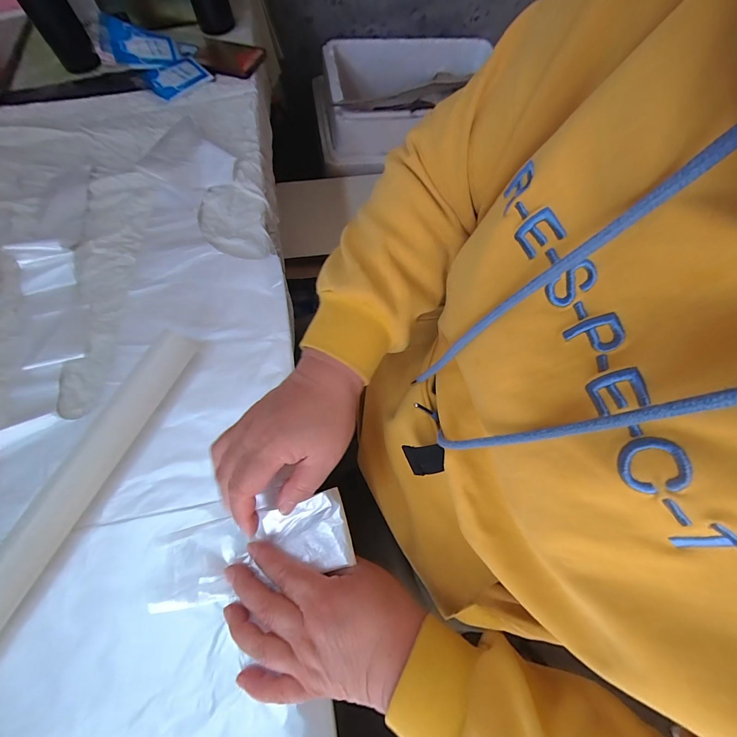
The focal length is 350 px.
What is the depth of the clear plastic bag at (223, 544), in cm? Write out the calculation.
Opposite edges: (147, 583), (349, 529)
Real size ≈ 18.1 cm
Size in pixels = √((349 - 147)² + (583 - 529)²) = 209 px
Depth = focal length · real size / size in pixels = 350 · 18.1 / 209 = 30.3 cm
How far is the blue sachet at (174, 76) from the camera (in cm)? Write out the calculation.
Opposite edges: (149, 89), (201, 65)
Real size ≈ 9.0 cm
Size in pixels = √((201 - 149)² + (89 - 65)²) = 57 px
Depth = focal length · real size / size in pixels = 350 · 9.0 / 57 = 55.3 cm
